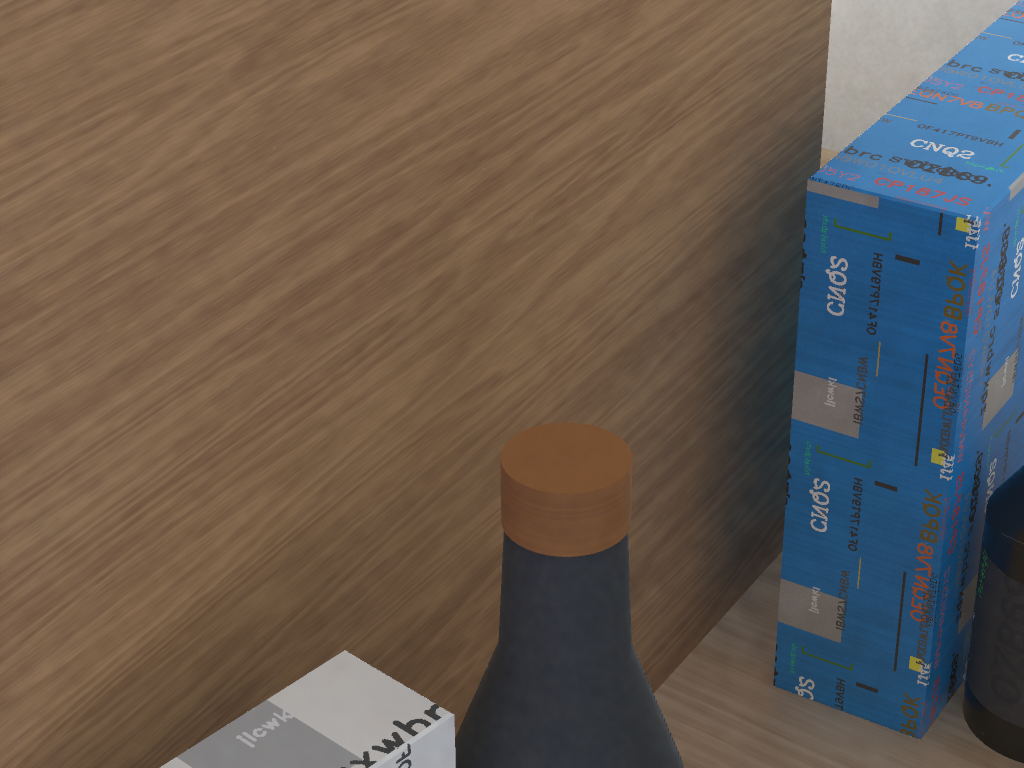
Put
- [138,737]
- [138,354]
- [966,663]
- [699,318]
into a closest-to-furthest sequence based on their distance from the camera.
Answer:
[138,354]
[138,737]
[699,318]
[966,663]

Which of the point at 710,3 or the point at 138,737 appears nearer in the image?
the point at 138,737

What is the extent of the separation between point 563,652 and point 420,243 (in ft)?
0.398

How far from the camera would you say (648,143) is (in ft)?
2.224

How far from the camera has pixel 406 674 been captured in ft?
2.088

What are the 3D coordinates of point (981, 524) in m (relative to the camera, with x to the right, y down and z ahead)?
(0.161, 0.048, 0.769)

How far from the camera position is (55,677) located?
0.495m

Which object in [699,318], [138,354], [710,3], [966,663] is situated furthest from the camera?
[966,663]

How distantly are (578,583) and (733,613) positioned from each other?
1.126 feet

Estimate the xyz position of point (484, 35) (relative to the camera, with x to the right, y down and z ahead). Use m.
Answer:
(-0.007, -0.090, 0.578)

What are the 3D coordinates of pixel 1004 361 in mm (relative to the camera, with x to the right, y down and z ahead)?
(162, -7, 739)

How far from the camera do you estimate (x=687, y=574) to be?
799mm

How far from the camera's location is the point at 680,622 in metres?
0.806

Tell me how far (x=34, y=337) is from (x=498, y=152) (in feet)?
0.587

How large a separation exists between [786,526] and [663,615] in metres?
0.057

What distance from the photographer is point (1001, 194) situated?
0.690m

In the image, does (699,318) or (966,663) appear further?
(966,663)

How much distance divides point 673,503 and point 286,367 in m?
0.258

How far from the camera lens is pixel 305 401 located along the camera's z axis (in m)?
0.552

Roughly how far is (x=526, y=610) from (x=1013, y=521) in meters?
0.273

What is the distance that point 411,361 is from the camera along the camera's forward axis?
0.591 meters

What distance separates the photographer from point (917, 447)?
2.376 ft

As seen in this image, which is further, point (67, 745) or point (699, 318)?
point (699, 318)
